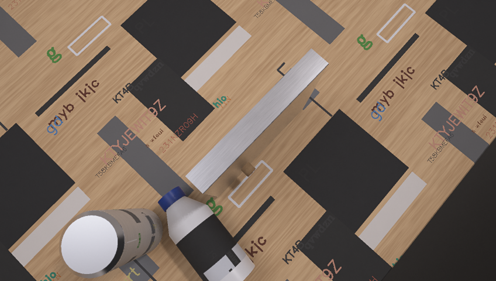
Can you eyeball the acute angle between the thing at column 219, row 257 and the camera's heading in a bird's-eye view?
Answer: Approximately 40°.
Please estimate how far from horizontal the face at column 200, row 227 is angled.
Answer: Approximately 20°.
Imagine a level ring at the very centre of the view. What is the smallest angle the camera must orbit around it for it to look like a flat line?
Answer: Approximately 79°.
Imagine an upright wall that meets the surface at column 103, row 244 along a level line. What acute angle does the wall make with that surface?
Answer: Approximately 90°.
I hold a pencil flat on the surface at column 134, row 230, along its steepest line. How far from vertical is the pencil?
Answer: Approximately 0°.
